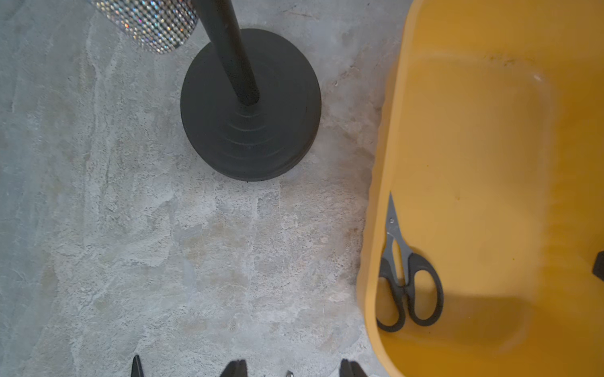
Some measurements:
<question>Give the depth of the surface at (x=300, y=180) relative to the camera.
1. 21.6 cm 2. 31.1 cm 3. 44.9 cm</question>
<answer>1</answer>
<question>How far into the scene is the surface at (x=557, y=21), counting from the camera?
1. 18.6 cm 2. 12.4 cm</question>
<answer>1</answer>
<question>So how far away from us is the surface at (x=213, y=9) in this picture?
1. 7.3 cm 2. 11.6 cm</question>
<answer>2</answer>
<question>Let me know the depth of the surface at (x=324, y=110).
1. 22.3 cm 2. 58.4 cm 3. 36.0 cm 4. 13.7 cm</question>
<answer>1</answer>
